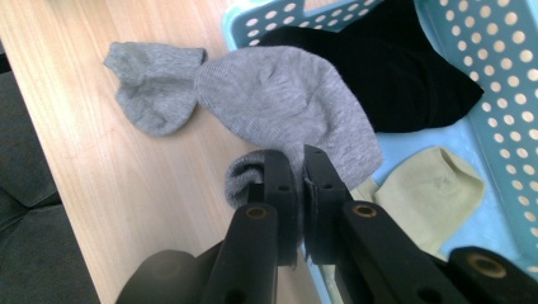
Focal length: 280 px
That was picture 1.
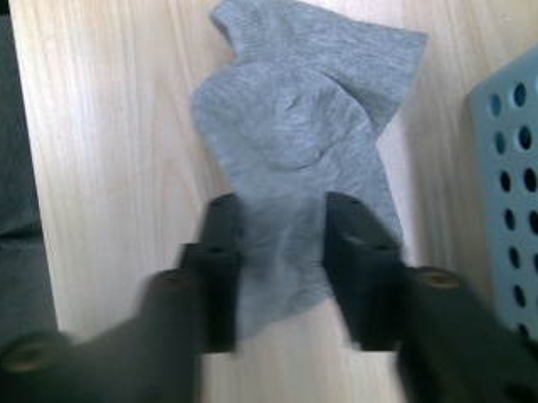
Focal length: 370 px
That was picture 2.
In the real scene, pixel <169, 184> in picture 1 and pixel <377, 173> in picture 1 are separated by 199 mm, point to point.
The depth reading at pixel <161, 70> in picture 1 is 239 mm.
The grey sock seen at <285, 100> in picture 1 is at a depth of 122 mm.
